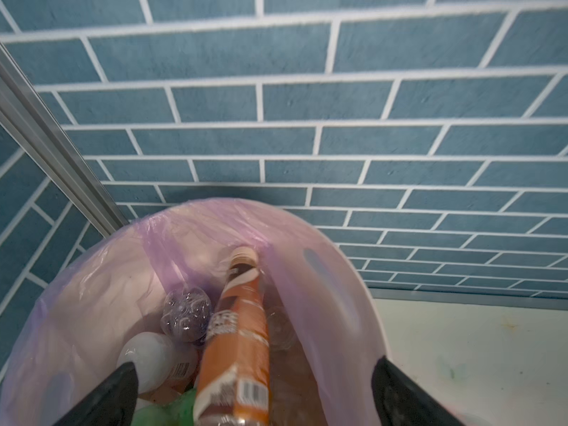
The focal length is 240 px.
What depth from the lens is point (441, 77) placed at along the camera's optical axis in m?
0.238

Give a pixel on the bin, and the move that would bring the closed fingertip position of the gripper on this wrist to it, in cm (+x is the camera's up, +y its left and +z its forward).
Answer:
(346, 295), offset (-0.5, -6.2, 10.9)

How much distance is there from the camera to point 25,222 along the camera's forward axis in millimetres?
240

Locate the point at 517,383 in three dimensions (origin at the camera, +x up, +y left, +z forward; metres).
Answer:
(-0.261, -0.376, 0.422)

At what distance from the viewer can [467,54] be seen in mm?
226

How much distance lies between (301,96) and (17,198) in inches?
12.87

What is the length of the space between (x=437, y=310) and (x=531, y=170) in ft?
0.945

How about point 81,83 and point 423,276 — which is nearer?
point 81,83

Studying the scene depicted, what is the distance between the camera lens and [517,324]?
0.485 metres

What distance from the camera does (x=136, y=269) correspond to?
23.9cm

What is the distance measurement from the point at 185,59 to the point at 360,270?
0.434m

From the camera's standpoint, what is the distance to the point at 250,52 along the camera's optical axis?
217mm

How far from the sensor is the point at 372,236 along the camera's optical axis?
40.6 centimetres

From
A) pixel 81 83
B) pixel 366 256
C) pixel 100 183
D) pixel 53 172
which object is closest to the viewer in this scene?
pixel 81 83

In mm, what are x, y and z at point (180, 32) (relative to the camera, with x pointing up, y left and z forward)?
(143, 89, 205)

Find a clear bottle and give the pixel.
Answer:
(185, 313)

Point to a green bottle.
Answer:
(161, 413)

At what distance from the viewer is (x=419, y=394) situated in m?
0.073

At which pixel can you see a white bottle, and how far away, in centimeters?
(154, 358), 24.1 centimeters

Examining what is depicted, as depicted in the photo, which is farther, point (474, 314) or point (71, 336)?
point (474, 314)

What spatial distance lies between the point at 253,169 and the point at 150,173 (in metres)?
0.144
